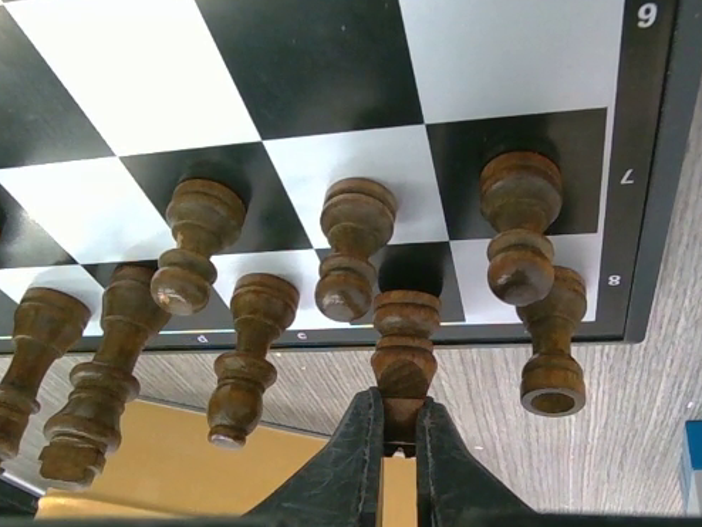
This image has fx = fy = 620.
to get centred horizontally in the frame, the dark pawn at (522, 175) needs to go left.
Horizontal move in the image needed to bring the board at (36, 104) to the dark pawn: right.
